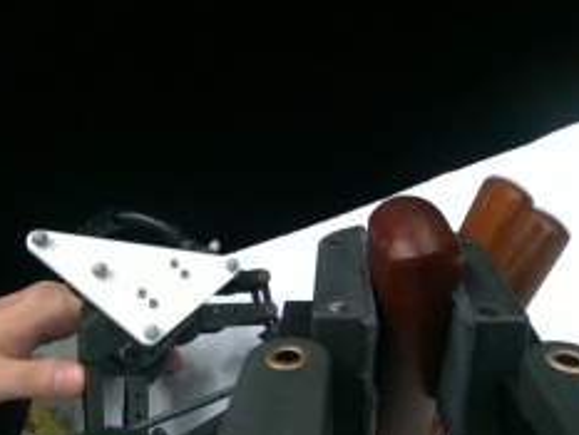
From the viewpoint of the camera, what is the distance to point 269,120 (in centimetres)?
98.6

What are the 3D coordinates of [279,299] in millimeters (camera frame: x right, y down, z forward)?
(-6, 61, 400)

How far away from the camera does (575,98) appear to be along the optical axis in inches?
44.81

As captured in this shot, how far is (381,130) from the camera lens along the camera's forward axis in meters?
1.06

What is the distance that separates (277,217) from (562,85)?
0.67m

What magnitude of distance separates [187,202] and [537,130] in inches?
30.29

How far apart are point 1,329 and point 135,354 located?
3.06 inches

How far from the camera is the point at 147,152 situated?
3.168 ft

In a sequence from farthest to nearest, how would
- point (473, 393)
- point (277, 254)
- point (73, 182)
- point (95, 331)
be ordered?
point (73, 182), point (277, 254), point (95, 331), point (473, 393)

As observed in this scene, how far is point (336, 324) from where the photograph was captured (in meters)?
0.07

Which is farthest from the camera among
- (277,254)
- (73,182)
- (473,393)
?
(73,182)

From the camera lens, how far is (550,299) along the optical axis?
343 mm

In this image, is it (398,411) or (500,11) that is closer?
(398,411)

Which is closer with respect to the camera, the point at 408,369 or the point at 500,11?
the point at 408,369

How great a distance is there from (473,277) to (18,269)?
3.545 ft

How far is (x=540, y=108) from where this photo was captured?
1.13m

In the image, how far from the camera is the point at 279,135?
3.306ft

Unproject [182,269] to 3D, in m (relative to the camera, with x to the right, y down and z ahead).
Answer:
(-0.050, 0.025, 0.265)

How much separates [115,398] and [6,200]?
2.528 feet

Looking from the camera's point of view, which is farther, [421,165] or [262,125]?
[421,165]

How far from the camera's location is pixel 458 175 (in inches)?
18.24

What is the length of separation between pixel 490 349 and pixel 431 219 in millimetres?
21

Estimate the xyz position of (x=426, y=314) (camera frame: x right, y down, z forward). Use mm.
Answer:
(21, 15, 81)
